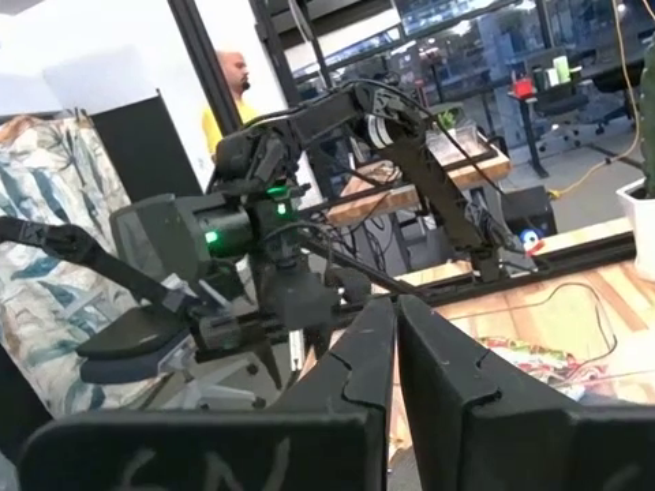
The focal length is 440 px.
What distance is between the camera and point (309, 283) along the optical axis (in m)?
0.461

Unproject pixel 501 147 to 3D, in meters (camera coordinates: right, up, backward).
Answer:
(0.797, 0.446, -1.973)

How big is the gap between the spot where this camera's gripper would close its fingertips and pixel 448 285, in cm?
78.4

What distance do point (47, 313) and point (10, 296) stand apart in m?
0.199

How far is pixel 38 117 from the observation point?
9.149 ft

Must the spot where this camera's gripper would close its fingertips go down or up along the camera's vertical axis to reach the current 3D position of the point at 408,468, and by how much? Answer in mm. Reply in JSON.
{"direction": "down", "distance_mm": 239}

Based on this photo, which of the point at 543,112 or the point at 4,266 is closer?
the point at 4,266

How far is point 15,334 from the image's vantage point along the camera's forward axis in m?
2.463

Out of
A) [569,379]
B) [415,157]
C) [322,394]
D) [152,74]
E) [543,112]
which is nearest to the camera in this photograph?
[322,394]

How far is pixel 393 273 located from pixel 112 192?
200.2cm

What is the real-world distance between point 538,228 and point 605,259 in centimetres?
136.3

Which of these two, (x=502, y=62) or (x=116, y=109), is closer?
(x=116, y=109)

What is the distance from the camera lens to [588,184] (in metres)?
3.339

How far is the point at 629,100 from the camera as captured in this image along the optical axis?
158.77 inches

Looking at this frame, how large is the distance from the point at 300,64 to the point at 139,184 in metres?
2.512

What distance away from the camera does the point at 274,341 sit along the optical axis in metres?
0.477

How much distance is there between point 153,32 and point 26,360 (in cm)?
262.3

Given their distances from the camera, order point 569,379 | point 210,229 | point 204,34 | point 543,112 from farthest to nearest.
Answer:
point 543,112
point 204,34
point 569,379
point 210,229

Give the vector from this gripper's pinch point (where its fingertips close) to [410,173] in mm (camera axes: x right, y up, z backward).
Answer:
(108, 127, -564)

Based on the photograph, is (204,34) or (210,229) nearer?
(210,229)

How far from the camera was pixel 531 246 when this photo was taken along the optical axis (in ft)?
2.850

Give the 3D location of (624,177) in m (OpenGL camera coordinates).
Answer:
(2.258, 0.513, -3.195)

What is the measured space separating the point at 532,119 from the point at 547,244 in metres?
3.888

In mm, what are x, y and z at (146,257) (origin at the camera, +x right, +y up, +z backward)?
(-930, -59, -2373)

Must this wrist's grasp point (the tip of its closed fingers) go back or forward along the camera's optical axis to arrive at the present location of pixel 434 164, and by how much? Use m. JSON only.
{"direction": "forward", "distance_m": 0.553}

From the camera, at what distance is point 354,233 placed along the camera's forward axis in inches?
79.37

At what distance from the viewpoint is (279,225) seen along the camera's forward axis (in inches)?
18.49
